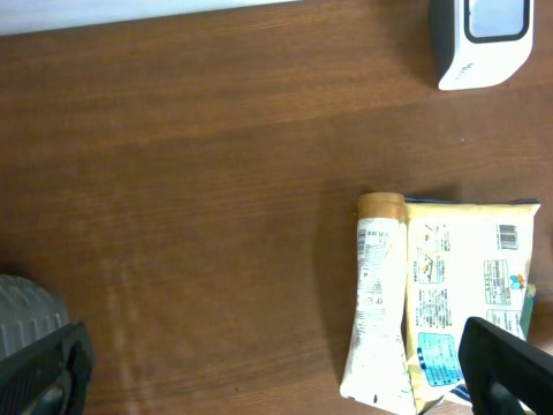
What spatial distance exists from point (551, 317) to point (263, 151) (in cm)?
37.8

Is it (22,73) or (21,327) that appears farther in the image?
(22,73)

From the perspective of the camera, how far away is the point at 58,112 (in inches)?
16.46

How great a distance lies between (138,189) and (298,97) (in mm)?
210

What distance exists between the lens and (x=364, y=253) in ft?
1.20

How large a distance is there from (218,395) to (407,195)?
29.9 centimetres

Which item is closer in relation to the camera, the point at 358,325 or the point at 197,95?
the point at 358,325

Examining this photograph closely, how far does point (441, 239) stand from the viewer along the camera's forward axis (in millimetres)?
362

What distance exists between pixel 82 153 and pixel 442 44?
42.4cm

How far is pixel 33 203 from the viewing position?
0.40m

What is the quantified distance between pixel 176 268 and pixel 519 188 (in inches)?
16.00

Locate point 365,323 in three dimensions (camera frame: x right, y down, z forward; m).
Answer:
(0.086, 0.111, 0.358)

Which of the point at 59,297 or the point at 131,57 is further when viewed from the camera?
the point at 131,57

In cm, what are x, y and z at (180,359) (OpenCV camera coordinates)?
(-10.0, 15.7, 38.7)

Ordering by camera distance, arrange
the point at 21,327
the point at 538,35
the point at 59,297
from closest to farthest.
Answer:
the point at 21,327
the point at 59,297
the point at 538,35

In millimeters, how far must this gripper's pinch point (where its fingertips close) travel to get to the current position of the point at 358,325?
289

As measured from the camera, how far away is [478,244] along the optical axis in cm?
35.6

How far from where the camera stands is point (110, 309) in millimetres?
390

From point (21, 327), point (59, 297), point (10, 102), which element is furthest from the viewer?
point (10, 102)

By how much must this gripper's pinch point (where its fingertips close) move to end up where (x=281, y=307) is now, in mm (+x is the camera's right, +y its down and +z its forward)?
(6, 73, 306)

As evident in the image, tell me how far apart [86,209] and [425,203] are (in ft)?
1.17

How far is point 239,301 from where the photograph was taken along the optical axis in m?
0.40

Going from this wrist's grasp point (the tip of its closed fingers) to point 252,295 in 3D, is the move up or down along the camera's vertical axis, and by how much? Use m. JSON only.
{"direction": "down", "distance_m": 0.060}

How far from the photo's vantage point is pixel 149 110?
425 millimetres

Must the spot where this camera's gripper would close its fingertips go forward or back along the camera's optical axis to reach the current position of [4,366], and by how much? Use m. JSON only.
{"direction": "back", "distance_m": 0.026}

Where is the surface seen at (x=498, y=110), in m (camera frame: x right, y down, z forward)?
(0.272, -0.119, 0.453)

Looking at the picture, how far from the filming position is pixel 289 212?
16.44 inches
